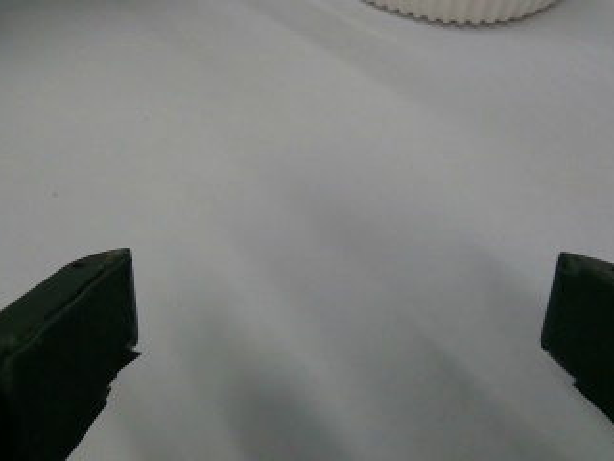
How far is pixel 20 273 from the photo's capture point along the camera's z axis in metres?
0.143

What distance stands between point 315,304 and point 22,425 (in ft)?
0.287

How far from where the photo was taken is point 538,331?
0.397 feet

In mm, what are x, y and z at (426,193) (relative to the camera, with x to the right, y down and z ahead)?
(43, -13, 151)

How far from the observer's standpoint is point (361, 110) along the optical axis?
0.582 feet

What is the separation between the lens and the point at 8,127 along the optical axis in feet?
0.615

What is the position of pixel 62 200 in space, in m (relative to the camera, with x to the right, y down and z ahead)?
(-0.096, -0.012, 0.161)

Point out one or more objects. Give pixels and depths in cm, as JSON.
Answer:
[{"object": "white tabletop", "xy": [323, 239], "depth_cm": 14.3}]

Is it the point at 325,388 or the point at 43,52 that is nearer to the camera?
the point at 325,388

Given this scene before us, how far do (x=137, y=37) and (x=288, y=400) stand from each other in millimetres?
205

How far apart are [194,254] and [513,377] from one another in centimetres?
10.4

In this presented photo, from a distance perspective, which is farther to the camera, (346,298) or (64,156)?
(64,156)

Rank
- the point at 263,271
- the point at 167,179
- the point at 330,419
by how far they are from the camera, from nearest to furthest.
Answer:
the point at 330,419 → the point at 263,271 → the point at 167,179

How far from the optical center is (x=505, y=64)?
189 mm

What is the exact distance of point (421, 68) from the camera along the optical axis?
191 mm

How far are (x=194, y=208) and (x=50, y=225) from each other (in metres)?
0.055

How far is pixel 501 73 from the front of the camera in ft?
0.608

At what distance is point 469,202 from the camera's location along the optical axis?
0.484 feet
